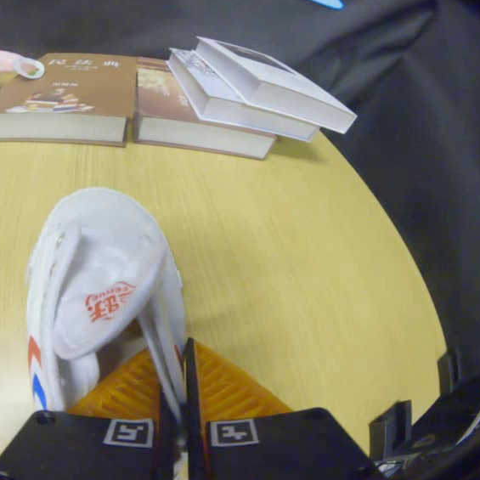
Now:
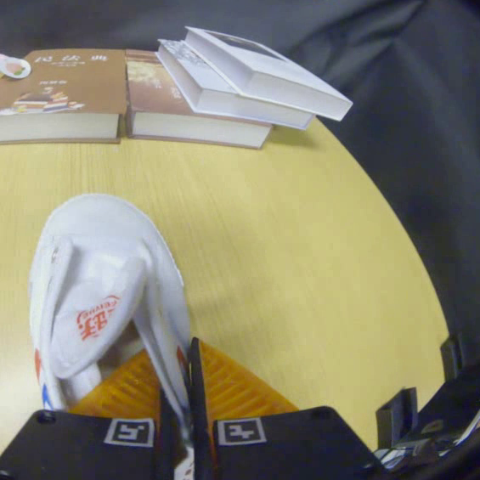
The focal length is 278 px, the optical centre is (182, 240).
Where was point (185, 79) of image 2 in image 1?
[193, 87]
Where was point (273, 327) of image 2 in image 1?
[268, 334]
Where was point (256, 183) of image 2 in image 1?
[258, 192]
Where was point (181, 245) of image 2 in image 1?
[180, 248]
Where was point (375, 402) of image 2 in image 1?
[370, 414]
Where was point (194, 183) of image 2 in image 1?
[197, 189]
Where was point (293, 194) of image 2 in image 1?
[295, 205]
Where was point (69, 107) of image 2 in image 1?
[78, 108]
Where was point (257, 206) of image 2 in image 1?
[258, 214]
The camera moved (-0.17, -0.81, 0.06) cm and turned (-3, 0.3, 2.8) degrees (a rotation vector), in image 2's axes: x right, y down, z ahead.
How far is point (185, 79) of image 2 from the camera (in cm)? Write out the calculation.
In image 1: (193, 87)
Lens distortion: too large to triangulate
Depth by eye ≈ 28.2 cm
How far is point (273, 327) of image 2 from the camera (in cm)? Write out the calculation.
In image 1: (268, 334)
Lens distortion: too large to triangulate
Depth by eye ≈ 19.6 cm
